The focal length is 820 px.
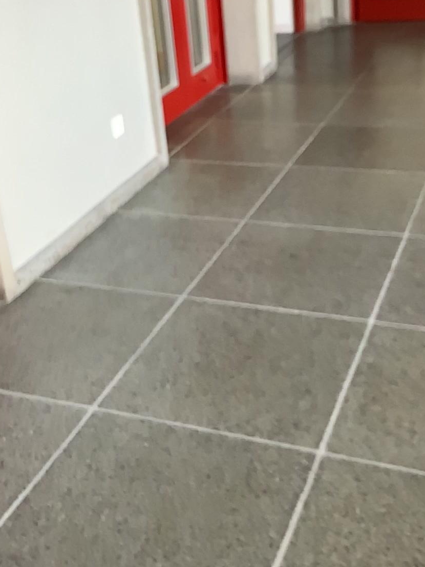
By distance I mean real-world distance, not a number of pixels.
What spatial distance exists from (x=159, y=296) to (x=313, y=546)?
1.31 meters

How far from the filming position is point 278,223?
11.6 feet

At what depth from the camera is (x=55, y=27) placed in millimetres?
3272

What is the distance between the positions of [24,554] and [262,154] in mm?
2731

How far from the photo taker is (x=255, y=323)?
2840 millimetres

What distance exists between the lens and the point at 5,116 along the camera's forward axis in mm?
3029

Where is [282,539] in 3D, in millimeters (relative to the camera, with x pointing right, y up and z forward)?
(163, -598, 1991)

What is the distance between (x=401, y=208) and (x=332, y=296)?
810 millimetres

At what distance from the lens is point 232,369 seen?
2.61 metres

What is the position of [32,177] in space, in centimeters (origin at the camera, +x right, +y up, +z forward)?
(-71, 42, 323)

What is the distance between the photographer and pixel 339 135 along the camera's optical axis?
446 centimetres

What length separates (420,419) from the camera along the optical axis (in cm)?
233

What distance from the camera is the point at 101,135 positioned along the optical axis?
3.71 metres

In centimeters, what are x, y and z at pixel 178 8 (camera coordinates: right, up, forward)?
(-20, 165, 485)

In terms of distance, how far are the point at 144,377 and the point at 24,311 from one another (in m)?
0.68

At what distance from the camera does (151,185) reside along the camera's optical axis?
13.3 feet
